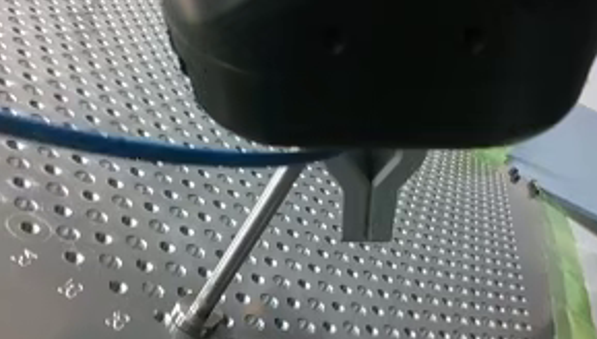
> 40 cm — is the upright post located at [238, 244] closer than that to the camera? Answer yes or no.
Yes
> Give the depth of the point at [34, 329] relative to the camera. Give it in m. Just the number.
0.201
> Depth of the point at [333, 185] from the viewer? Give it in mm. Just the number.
441
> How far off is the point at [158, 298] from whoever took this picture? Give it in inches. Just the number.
9.6
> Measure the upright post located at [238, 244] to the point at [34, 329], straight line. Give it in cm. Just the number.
7.1
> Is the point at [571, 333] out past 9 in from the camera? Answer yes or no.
Yes
